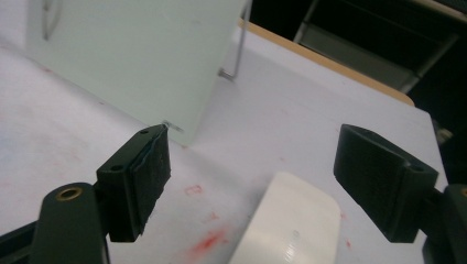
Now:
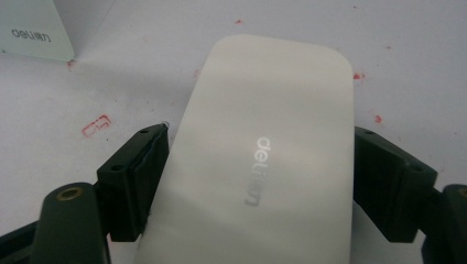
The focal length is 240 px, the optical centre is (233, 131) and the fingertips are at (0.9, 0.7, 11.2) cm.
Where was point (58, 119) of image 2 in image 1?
[172, 178]
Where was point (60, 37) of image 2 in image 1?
[189, 134]
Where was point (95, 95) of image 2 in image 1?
[195, 171]
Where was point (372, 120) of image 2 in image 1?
[345, 243]
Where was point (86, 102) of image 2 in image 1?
[189, 174]
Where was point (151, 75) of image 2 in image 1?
[229, 172]
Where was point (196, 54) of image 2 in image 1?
[255, 169]
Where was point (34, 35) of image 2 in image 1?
[175, 127]
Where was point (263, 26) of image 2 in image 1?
[295, 167]
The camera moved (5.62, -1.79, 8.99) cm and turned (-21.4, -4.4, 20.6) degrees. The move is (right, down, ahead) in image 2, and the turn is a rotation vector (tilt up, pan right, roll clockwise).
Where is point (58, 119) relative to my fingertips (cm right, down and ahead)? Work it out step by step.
Same point in image 1: (172, 178)
Lens distortion: small
Without the rotation = (172, 178) rotated by (21.4, 4.4, -20.6) degrees = (196, 104)
Shift in x = 196 - 58 = 138 px
Pixels from centre = 196 - 233 = -37 px
Depth = (focal length × move right - pixels from centre × move ahead) / shift = (240 × 5.62 - (-37) × 8.99) / 138 = (1348.8 - (-332.63)) / 138 = 1681.43 / 138 = 12.2 cm
Right of the camera = (x - centre x) × depth / focal length = (58 - 233) × 12.2 / 240 = -8.9 cm
Down from the camera = (y - centre y) × depth / focal length = (119 - 131) × 12.2 / 240 = -0.6 cm
Offset = (right, down, depth) - fingertips = (-8.9, -0.6, 12.2) - (0.9, 0.7, 11.2) = (-9.8, -1.3, 1.0) cm
Would closing now pinch that exact spot? no
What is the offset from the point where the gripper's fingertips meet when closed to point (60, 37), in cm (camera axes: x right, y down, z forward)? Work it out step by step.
Same point in image 1: (189, 134)
Lens distortion: small
Without the rotation = (189, 134) rotated by (21.4, 4.4, -20.6) degrees = (193, 56)
Shift in x = 193 - 60 = 133 px
Pixels from centre = 193 - 233 = -40 px
Depth = (focal length × move right - pixels from centre × move ahead) / shift = (240 × 5.62 - (-40) × 8.99) / 133 = (1348.8 - (-359.6)) / 133 = 1708.4 / 133 = 12.8 cm
Right of the camera = (x - centre x) × depth / focal length = (60 - 233) × 12.8 / 240 = -9.2 cm
Down from the camera = (y - centre y) × depth / focal length = (37 - 131) × 12.8 / 240 = -5.0 cm
Offset = (right, down, depth) - fingertips = (-9.2, -5.0, 12.8) - (0.9, 0.7, 11.2) = (-10.1, -5.7, 1.6) cm
Would closing now pinch that exact spot? no
